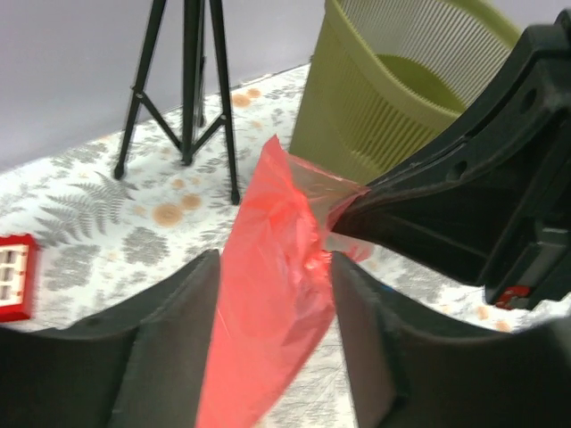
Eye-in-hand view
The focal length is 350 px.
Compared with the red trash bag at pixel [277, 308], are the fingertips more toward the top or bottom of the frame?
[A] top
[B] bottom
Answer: [A]
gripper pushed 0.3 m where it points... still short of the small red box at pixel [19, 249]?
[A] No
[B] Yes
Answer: [A]
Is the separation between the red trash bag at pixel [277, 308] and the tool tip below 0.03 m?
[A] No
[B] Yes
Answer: [A]
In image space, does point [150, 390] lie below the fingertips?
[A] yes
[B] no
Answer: [A]
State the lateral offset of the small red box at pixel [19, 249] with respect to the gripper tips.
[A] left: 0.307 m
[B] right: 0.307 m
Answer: [A]
